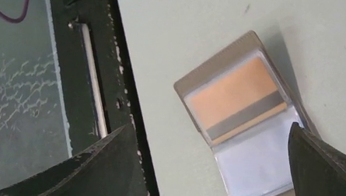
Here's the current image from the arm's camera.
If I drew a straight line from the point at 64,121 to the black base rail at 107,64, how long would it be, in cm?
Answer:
About 11.0 cm apart.
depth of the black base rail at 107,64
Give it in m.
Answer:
I'd say 0.463 m.
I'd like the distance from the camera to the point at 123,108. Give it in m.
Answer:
Maybe 0.438 m.
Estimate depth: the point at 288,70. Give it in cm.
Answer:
I'd say 30.9 cm.
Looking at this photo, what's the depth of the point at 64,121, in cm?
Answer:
Close to 50.1 cm.
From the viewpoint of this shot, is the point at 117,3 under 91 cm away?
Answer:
yes
